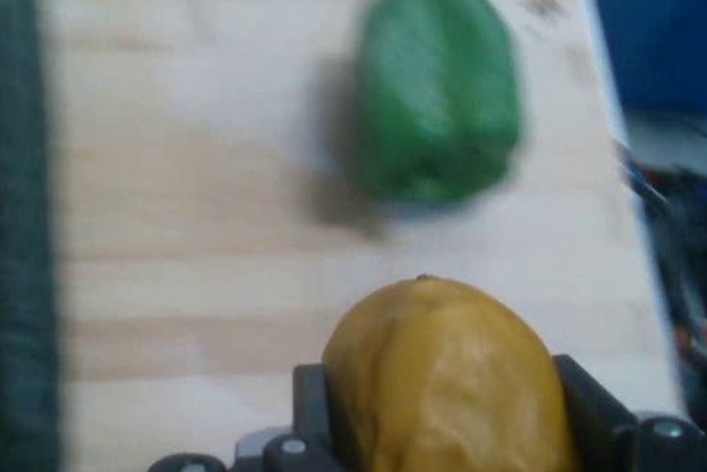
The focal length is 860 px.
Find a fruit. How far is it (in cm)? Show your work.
Position in the image: (456, 411)
Edges: (351, 442), (562, 390)
Size in pixels = √((562 − 351)² + (442 − 390)²) = 217 px
Real size ≈ 4.1 cm
Distance = focal length × real size / size in pixels = 860 × 4.1 / 217 = 16.2 cm
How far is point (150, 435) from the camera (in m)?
0.328
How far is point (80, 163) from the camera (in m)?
0.357
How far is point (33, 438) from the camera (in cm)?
29.9
